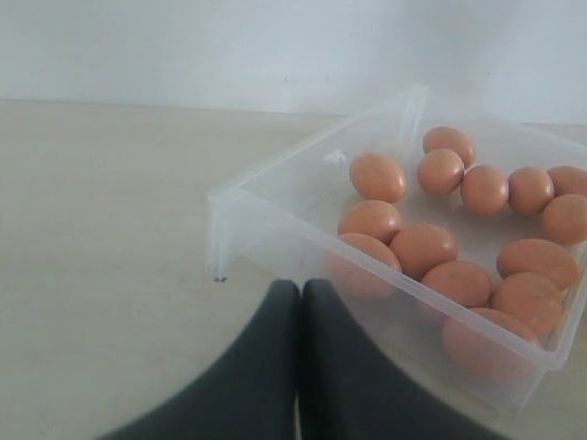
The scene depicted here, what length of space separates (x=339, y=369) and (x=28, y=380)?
267 millimetres

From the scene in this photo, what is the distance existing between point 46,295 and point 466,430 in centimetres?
33.1

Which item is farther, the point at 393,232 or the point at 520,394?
the point at 393,232

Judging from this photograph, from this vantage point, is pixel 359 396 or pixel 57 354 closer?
pixel 359 396

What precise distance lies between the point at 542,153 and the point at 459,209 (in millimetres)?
91

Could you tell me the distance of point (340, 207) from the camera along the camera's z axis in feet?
1.463

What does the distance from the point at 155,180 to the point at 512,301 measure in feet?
0.981

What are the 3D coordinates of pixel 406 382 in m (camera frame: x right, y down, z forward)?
(0.016, 0.023, 0.076)

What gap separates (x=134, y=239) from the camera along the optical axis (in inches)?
15.58

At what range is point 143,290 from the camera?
1.159 feet

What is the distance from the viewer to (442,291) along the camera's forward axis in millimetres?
329

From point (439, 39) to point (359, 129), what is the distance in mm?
177

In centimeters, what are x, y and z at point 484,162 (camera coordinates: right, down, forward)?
(17.9, -5.4, 49.8)

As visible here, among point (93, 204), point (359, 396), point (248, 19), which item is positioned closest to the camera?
point (359, 396)

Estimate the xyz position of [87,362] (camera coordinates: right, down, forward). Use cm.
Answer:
(-11.4, 7.8, 30.6)

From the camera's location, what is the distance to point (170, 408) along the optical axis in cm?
6.6

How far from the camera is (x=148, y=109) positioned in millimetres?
579

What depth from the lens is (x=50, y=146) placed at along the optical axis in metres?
0.497

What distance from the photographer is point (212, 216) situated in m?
0.341

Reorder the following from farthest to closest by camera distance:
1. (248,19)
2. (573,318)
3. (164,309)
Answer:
(248,19) → (164,309) → (573,318)

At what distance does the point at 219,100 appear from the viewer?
57.8cm

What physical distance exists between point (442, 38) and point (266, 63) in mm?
187

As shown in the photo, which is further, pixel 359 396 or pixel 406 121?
pixel 406 121
